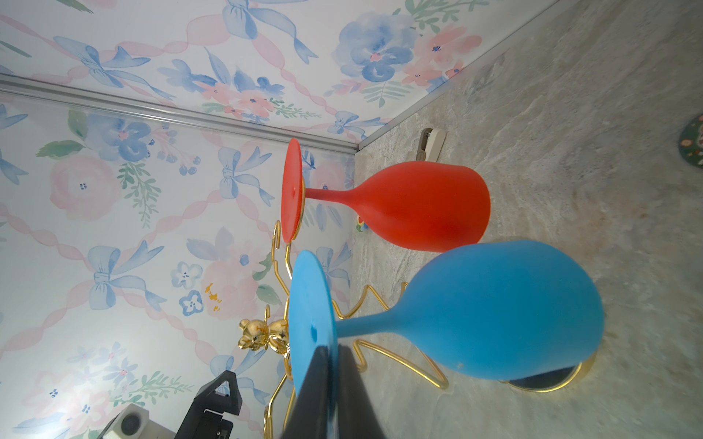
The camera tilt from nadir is 65°.
